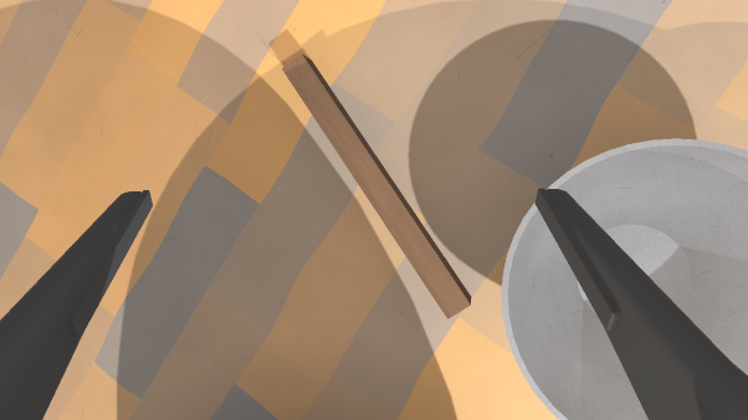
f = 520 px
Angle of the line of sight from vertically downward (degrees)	12 degrees
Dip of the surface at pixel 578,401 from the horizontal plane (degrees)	61 degrees
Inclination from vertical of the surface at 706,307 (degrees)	39 degrees
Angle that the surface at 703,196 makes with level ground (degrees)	55 degrees
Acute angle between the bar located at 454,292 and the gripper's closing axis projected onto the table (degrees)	56 degrees
